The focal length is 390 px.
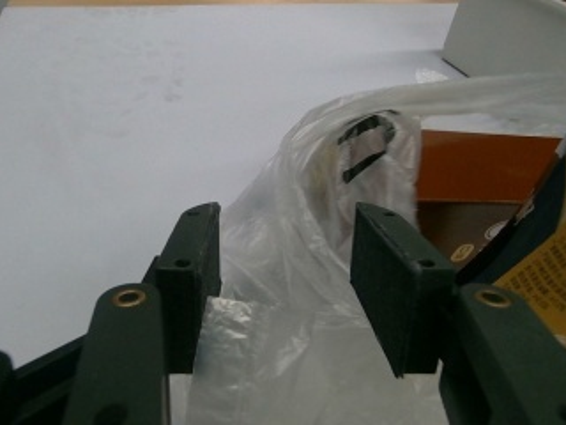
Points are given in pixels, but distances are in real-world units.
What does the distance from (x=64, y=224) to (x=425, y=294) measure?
16.7cm

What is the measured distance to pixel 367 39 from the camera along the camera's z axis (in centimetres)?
40.3

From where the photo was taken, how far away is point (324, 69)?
13.31 inches

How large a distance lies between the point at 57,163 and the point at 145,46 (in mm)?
161

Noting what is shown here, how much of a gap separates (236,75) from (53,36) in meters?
0.160

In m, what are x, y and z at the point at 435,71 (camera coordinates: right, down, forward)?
(0.142, -0.131, 0.371)

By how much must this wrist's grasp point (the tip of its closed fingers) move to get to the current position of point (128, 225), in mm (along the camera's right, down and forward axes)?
(-75, -1, 69)

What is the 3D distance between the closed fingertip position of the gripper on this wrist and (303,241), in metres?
0.051

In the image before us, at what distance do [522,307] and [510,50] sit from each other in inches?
13.05

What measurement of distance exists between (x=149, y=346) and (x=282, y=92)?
268 millimetres

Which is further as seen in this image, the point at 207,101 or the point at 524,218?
the point at 207,101

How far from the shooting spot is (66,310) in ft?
0.480

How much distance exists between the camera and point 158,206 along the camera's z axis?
195 mm

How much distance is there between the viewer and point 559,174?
95 mm

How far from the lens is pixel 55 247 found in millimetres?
166

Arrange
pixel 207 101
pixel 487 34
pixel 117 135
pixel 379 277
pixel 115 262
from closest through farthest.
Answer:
1. pixel 379 277
2. pixel 115 262
3. pixel 117 135
4. pixel 207 101
5. pixel 487 34

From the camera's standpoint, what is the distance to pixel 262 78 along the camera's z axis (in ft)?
1.014

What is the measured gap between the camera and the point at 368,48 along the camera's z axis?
0.386m

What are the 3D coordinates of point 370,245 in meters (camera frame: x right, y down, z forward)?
(0.020, 0.008, 0.093)

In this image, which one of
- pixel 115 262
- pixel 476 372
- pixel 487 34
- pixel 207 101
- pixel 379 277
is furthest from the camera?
pixel 487 34

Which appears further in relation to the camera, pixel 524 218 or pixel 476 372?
pixel 524 218

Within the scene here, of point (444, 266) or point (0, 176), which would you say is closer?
point (444, 266)

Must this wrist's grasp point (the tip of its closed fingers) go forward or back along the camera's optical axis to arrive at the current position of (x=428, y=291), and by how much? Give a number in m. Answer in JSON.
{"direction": "back", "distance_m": 0.040}

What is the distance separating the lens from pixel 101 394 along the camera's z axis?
46 millimetres

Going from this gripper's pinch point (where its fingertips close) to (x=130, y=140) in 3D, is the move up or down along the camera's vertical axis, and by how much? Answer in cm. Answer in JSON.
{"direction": "up", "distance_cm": 5.2}

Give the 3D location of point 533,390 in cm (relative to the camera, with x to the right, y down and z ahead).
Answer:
(3.1, 2.2, 5.1)
